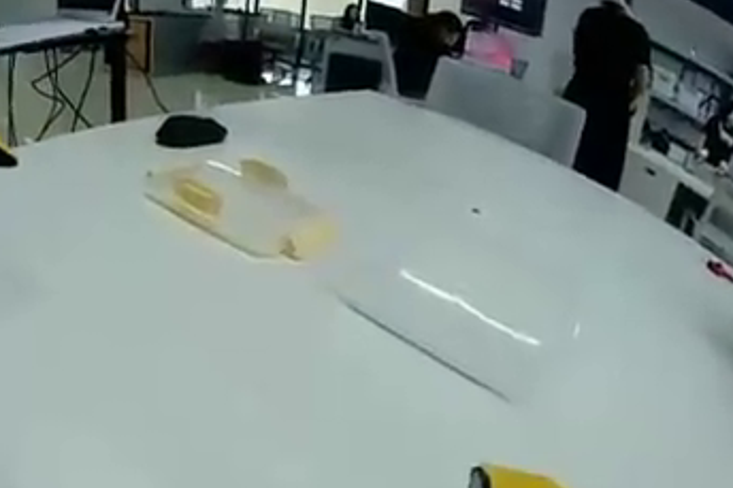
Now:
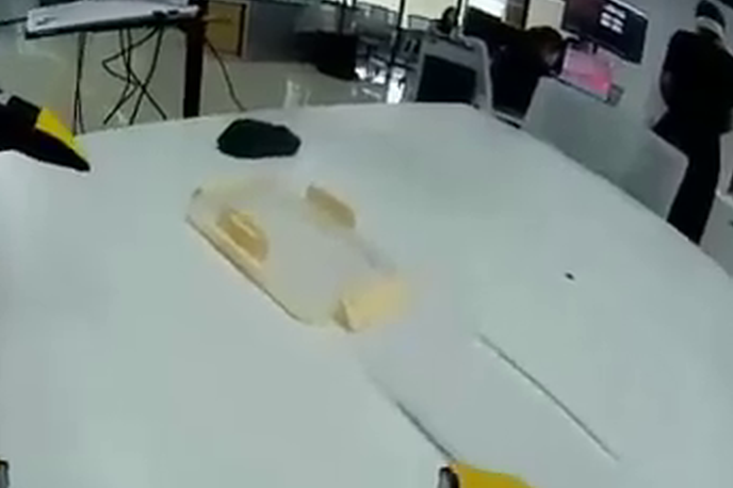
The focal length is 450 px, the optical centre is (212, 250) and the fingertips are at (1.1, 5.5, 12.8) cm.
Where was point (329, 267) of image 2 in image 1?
[273, 216]
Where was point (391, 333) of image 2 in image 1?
[330, 262]
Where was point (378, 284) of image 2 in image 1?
[315, 226]
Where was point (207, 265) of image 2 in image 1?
[166, 227]
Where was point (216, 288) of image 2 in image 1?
[175, 245]
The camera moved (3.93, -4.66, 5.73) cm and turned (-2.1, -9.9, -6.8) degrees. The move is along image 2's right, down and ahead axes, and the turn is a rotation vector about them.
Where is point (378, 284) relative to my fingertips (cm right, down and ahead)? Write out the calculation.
In image 1: (315, 226)
Lens distortion: small
With the camera's turn undone = (315, 226) rotated by (2.1, 9.9, 6.8) degrees = (405, 225)
Shift in y = 225 - 284 = -59 px
Pixels from centre = 225 - 250 = -25 px
Depth = (focal length × move down - pixels from centre × move ahead) / shift = (450 × (-4.66) - (-25) × 5.73) / (-59) = (-2097 - (-143.25)) / (-59) = -1953.75 / (-59) = 33.1 cm
Right of the camera ≈ 12.9 cm
Down from the camera ≈ 2.6 cm
Offset = (right, down, depth) - fingertips = (12.9, 2.6, 33.1) - (1.1, 5.5, 12.8) = (11.8, -2.9, 20.3) cm
Is that point where the fingertips would close? no
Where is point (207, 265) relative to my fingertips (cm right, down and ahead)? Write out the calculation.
In image 1: (166, 227)
Lens distortion: small
With the camera's turn undone = (166, 227) rotated by (2.1, 9.9, 6.8) degrees = (248, 210)
Shift in y = 210 - 265 = -55 px
Pixels from centre = 210 - 250 = -40 px
Depth = (focal length × move down - pixels from centre × move ahead) / shift = (450 × (-4.66) - (-40) × 5.73) / (-55) = (-2097 - (-229.2)) / (-55) = -1867.8 / (-55) = 34.0 cm
Right of the camera = (x - centre x) × depth / focal length = (207 - 212) × 34.0 / 450 = -0.4 cm
Down from the camera = (y - centre y) × depth / focal length = (265 - 250) × 34.0 / 450 = 1.1 cm
Offset = (right, down, depth) - fingertips = (-0.4, 1.1, 34.0) - (1.1, 5.5, 12.8) = (-1.5, -4.4, 21.2) cm
Is that point where the fingertips would close? no
